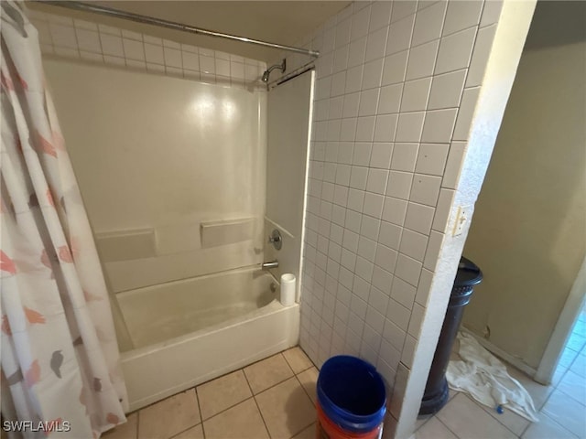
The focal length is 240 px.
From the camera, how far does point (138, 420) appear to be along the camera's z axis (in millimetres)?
1156

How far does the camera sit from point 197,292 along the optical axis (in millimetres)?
1826

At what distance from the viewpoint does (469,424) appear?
1155mm

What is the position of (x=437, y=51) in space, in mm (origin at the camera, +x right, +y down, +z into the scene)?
(426, -496, 694)

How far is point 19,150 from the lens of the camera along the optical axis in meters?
0.72

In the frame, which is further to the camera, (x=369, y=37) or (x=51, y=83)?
(x=51, y=83)

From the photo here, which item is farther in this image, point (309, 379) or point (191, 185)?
point (191, 185)

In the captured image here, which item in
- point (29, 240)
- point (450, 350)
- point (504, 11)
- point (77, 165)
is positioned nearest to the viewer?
point (504, 11)

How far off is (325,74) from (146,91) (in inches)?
42.7

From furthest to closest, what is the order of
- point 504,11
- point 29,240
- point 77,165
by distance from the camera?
1. point 77,165
2. point 29,240
3. point 504,11

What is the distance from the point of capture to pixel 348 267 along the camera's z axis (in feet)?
3.60

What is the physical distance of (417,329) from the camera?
83 centimetres

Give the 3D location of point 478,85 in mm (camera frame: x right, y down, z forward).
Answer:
(481, -348, 610)

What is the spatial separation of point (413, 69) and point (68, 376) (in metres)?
1.58

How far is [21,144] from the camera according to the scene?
697 mm

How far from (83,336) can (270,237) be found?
3.67 feet

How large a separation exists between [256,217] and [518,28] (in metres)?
1.67

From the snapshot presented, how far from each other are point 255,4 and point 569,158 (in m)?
1.72

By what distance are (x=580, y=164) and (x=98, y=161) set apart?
263 centimetres

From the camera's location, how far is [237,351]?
1.38 meters

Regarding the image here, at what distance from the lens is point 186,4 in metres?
1.04

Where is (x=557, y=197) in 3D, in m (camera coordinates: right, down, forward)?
(1.43, -0.12, 1.28)
